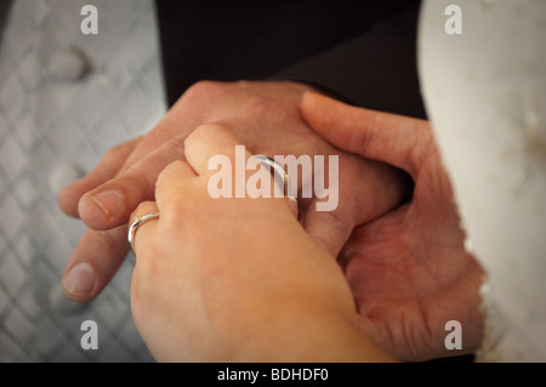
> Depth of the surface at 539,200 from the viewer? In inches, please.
It's about 10.1 in away.
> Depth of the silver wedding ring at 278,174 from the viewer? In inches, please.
It's about 13.0 in away.
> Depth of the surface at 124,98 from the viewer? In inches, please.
It's about 14.6 in away.
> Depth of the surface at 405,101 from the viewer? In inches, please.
It's about 16.6 in away.
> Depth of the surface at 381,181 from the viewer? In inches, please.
It's about 15.6 in away.
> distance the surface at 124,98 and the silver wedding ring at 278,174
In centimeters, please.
Straight line: 9.0 cm.
